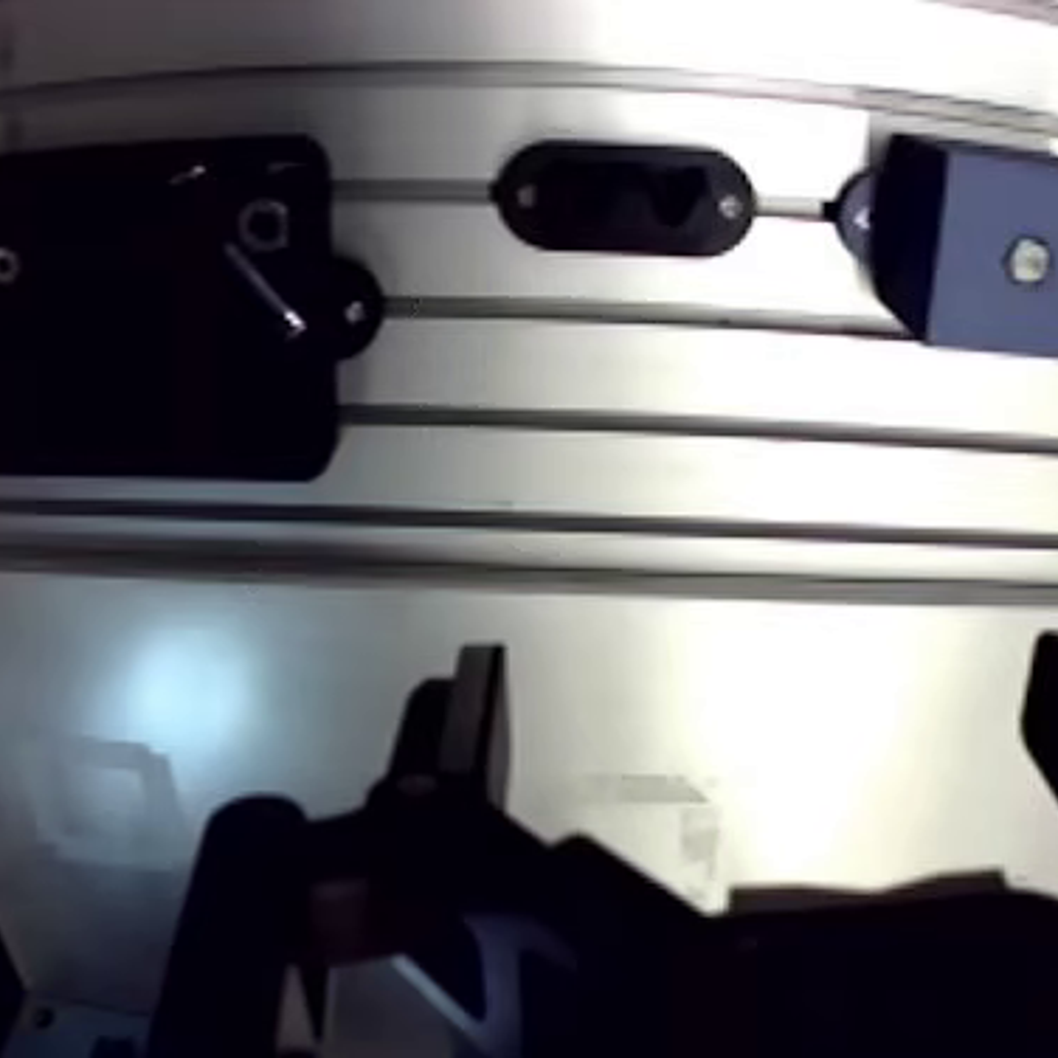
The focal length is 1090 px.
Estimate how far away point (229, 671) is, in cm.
51.4
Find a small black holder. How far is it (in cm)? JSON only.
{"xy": [623, 201], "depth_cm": 41.5}
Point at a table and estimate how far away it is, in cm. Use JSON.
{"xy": [606, 479], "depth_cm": 48.3}
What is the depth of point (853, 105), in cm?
40.9
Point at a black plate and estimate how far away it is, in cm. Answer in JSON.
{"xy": [71, 339], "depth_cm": 43.8}
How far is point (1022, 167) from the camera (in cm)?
35.1
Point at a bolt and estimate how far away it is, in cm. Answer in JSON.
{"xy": [268, 291], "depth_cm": 42.8}
